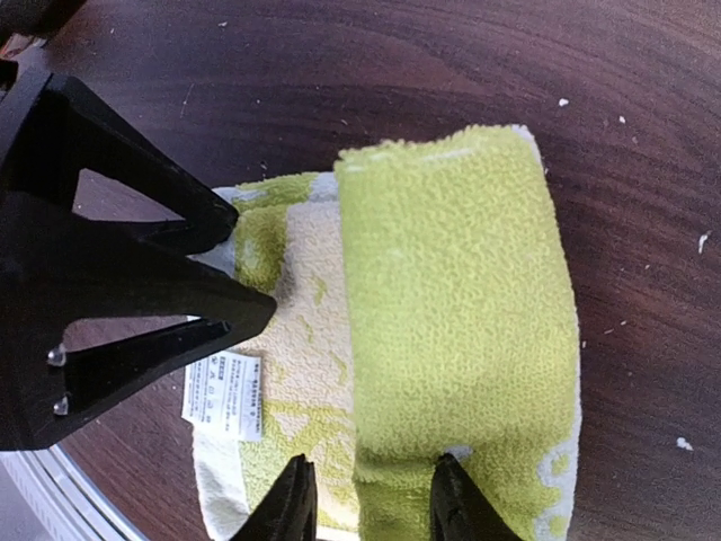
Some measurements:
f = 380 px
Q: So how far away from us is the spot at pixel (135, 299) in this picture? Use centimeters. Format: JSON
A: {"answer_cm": 6.3}
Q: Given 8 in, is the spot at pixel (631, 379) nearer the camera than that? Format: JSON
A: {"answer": true}
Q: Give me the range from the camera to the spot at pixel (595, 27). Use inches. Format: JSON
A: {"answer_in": 4.1}
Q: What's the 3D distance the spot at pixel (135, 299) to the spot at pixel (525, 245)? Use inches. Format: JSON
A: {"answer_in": 3.2}
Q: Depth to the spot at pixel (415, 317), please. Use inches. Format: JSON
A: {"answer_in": 3.3}
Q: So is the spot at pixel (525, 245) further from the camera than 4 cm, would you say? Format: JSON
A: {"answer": true}
